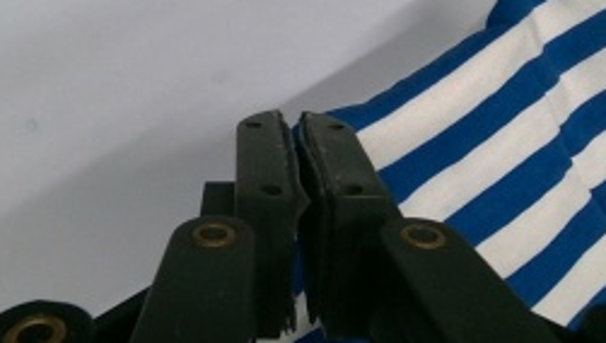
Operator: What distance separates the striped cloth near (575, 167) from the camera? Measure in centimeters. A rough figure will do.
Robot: 17
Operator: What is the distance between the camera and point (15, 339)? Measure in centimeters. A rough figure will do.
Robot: 6
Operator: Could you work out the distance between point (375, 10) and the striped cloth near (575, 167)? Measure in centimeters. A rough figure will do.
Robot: 8
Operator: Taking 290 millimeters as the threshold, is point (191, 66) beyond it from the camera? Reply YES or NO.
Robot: NO.
